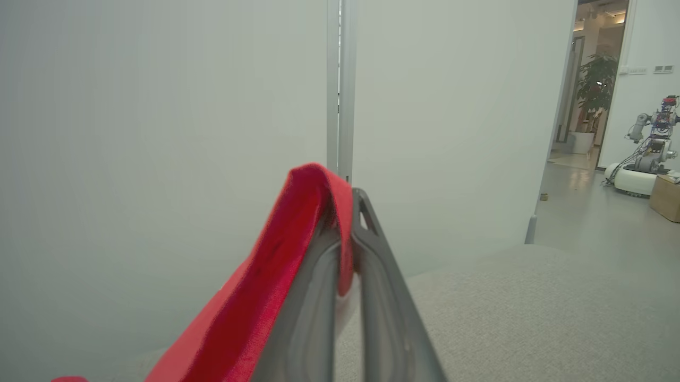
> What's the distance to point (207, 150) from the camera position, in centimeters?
53.1 cm
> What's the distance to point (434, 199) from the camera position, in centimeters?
86.7 cm
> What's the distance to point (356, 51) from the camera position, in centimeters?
62.6 cm
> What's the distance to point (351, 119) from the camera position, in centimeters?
66.0 cm
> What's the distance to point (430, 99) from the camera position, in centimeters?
76.0 cm
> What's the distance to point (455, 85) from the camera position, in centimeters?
78.9 cm
